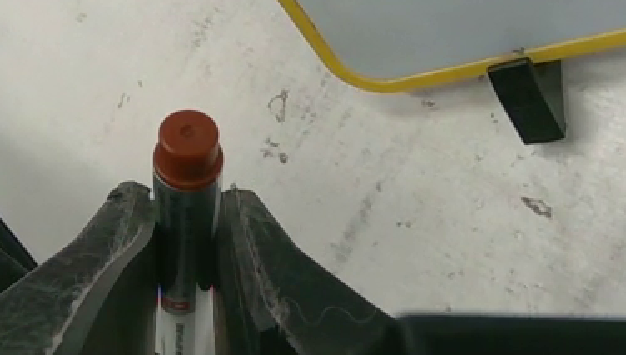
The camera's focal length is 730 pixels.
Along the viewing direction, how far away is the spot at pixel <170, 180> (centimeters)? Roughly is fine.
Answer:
Approximately 11cm.
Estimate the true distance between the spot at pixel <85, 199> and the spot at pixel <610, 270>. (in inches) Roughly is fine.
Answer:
Approximately 11in.
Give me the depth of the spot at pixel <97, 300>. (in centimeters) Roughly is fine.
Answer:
Approximately 8cm.
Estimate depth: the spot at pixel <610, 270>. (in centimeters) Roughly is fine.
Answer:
Approximately 23cm.
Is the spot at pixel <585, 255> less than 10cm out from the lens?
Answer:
No.
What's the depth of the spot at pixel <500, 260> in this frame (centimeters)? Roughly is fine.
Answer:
Approximately 25cm.
